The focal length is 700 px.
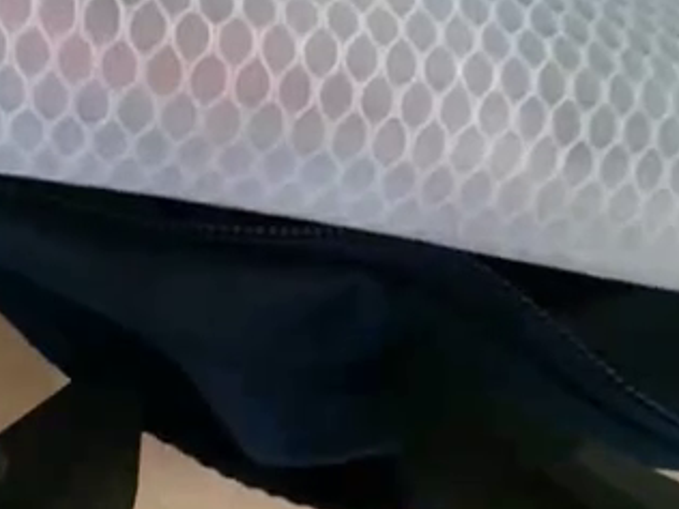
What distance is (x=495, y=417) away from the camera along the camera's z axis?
0.086 m

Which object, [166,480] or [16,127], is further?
[166,480]

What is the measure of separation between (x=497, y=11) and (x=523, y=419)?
0.051 metres

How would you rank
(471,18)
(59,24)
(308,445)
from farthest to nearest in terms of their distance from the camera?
(308,445) > (471,18) > (59,24)

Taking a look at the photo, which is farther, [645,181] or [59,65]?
[645,181]

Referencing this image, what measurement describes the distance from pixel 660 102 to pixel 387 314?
48mm

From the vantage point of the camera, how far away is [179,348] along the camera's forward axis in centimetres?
10.9

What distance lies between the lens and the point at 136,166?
0.261 ft

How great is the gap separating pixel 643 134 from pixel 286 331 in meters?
0.057

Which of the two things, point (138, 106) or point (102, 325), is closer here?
point (138, 106)

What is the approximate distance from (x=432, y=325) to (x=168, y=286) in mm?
44

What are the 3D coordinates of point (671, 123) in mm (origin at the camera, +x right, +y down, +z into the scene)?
(43, -17, 104)

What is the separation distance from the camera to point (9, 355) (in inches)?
4.82

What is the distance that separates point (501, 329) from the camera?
0.401 feet

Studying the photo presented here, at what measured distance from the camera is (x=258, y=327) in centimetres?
11.1

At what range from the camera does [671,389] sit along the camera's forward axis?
5.50 inches

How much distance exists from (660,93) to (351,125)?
4.5 centimetres

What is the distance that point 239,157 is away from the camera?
0.273ft

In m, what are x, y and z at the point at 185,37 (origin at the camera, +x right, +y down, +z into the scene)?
(-0.018, -0.025, 0.078)

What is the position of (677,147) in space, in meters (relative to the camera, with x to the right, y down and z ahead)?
(0.044, -0.014, 0.104)

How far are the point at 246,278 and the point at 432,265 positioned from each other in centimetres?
2.9

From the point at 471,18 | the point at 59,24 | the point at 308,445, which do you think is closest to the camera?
the point at 59,24

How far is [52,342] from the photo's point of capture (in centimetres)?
10.9
